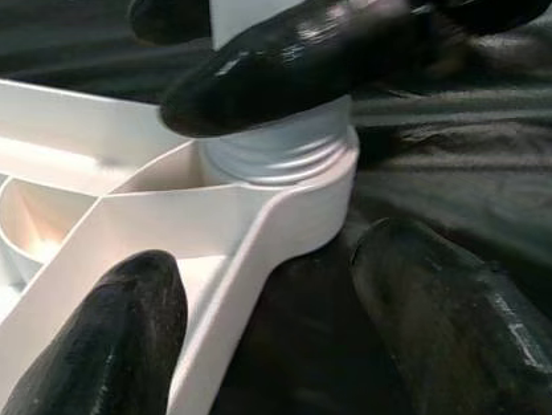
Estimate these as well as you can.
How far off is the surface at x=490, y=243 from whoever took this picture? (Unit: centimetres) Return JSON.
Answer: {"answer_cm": 19.7}
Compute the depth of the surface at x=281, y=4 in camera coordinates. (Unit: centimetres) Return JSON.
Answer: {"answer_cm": 14.2}
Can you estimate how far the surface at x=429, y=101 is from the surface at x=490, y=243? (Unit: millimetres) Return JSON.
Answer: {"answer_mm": 83}
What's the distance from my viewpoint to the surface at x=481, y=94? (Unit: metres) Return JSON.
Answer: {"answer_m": 0.255}
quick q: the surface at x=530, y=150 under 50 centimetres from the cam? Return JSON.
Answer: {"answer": true}
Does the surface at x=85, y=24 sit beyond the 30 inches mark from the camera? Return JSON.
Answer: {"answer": false}
